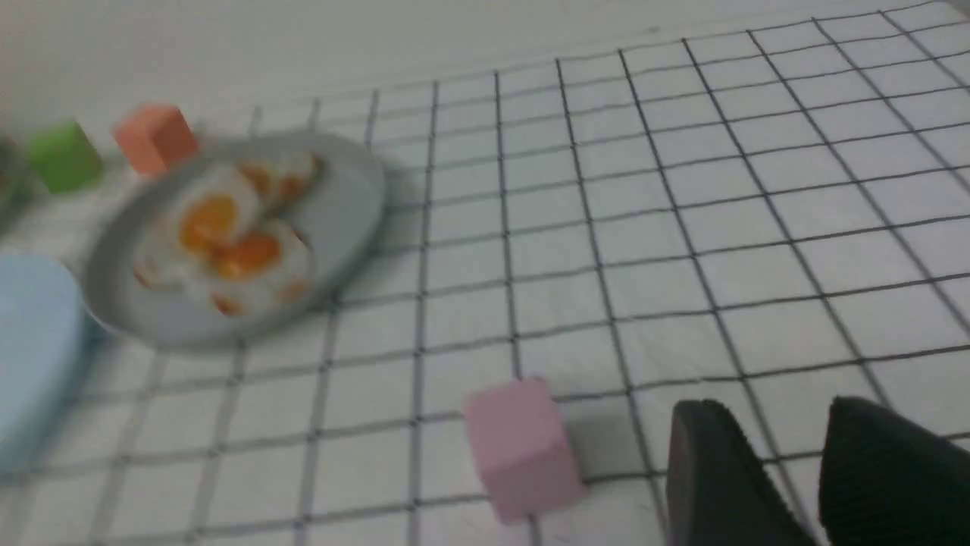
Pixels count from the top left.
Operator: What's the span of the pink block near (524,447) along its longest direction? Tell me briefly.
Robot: Around 5 centimetres, longest side.
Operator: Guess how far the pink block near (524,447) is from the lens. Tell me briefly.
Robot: The depth is 24 centimetres.
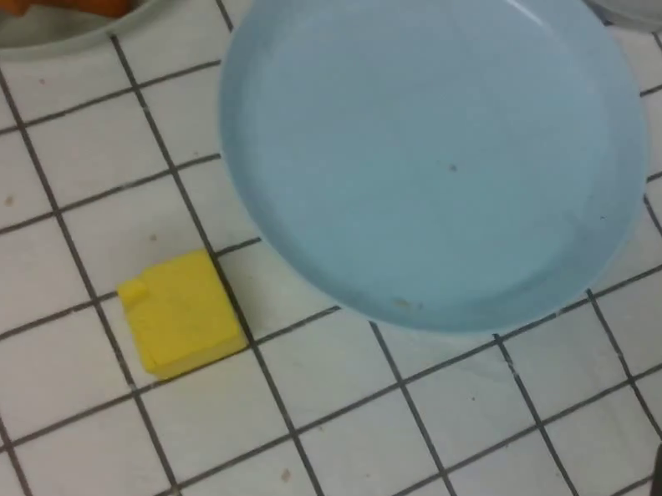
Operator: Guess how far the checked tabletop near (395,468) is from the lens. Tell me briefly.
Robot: The depth is 31 centimetres.
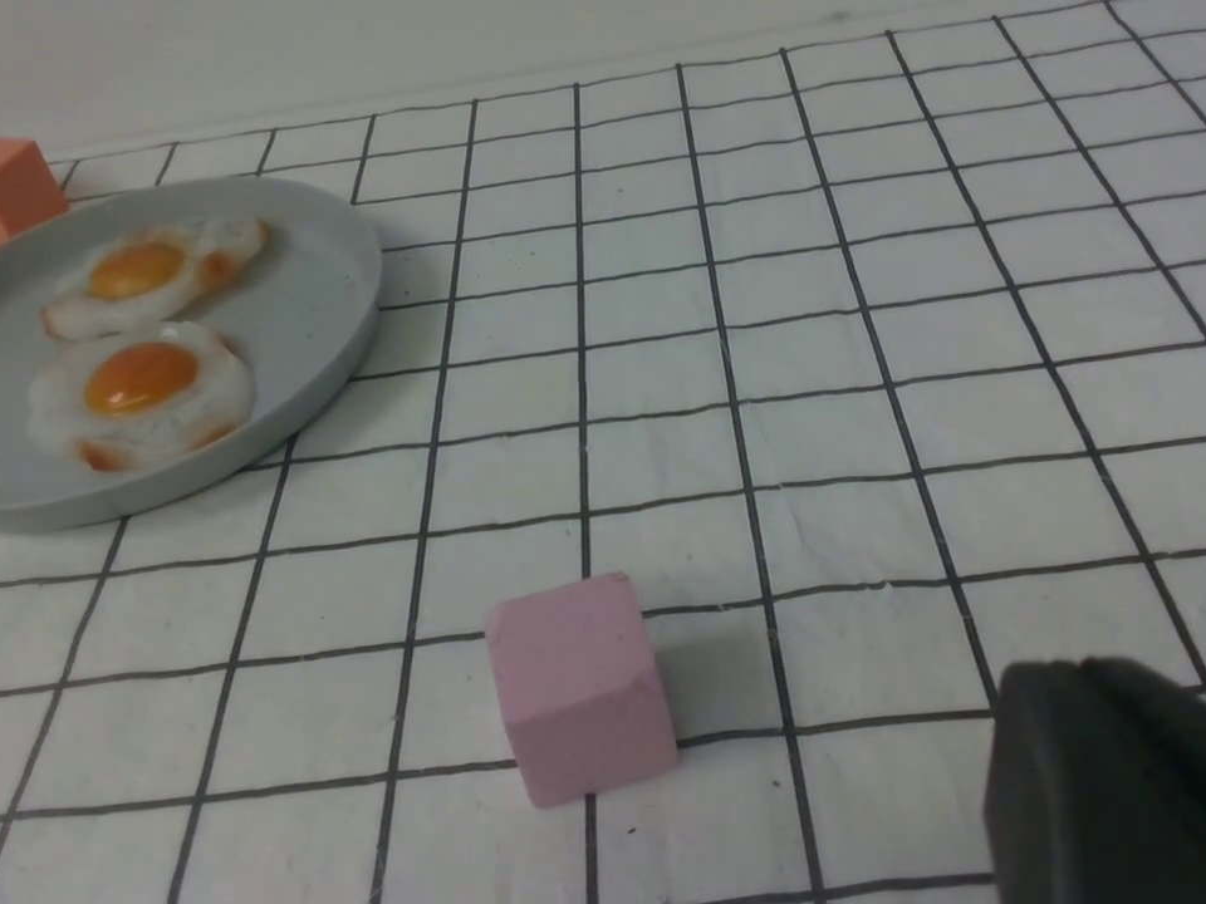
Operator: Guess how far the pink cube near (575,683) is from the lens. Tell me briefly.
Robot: The depth is 24 centimetres.
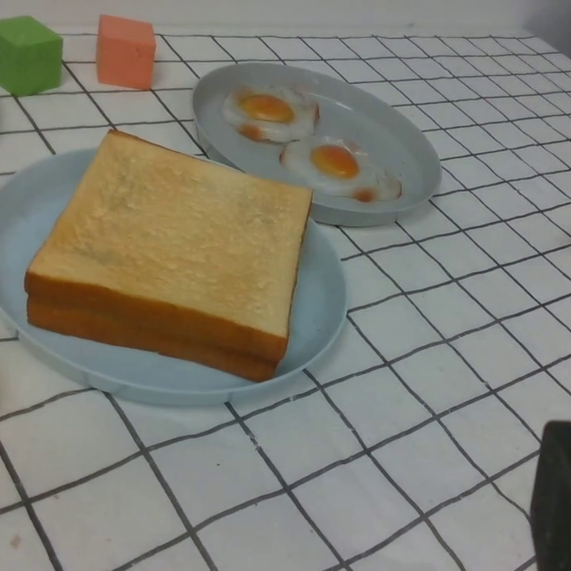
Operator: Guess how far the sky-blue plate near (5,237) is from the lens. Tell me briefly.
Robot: The depth is 37 centimetres.
